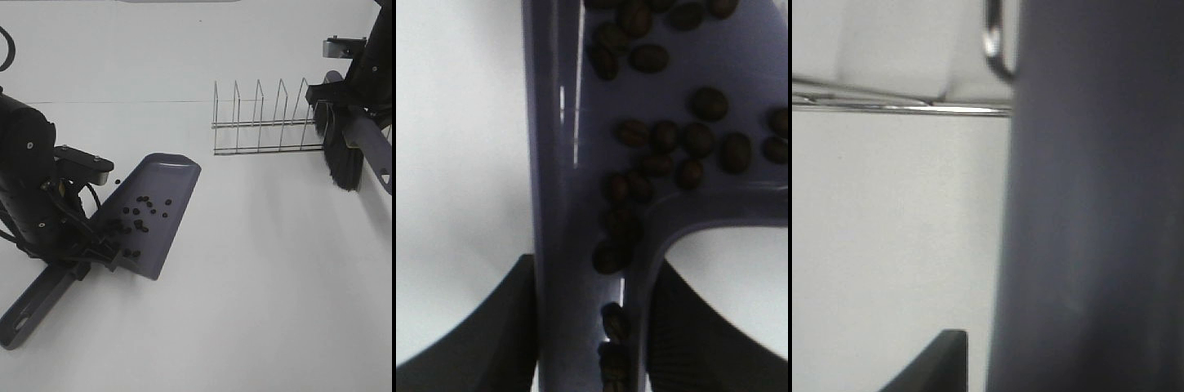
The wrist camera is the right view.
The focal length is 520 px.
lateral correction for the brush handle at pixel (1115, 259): right 10 mm
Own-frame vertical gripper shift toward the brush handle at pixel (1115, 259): up
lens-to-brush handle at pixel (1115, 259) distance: 91 mm
